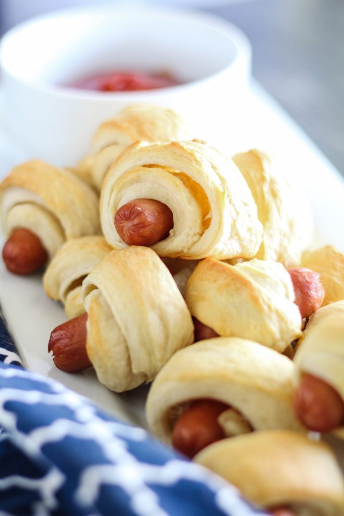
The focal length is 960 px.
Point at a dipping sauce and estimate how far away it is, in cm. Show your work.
Position in the image: (125, 81)
Edge pixels: (65, 84), (178, 80)
Apparent size = sqrt((178 - 65)^2 + (84 - 80)^2) = 113 px
Real size: about 5.8 cm
Depth = focal length * real size / apparent size = 960 * 5.8 / 113 = 49.3 cm
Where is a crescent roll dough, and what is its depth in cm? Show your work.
Position in the image: (187, 197)
Edge pixels: (111, 168), (261, 230)
Apparent size = sqrt((261 - 111)^2 + (230 - 168)^2) = 162 px
Real size: about 5.5 cm
Depth = focal length * real size / apparent size = 960 * 5.5 / 162 = 32.6 cm
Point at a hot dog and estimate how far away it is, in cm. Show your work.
Position in the image: (198, 427)
Edge pixels: (179, 451), (217, 401)
Apparent size = sqrt((217 - 179)^2 + (451 - 401)^2) = 63 px
Real size: about 1.9 cm
Depth = focal length * real size / apparent size = 960 * 1.9 / 63 = 29.0 cm
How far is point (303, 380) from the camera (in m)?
0.276
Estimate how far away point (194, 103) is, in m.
0.443
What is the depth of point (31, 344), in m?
0.348
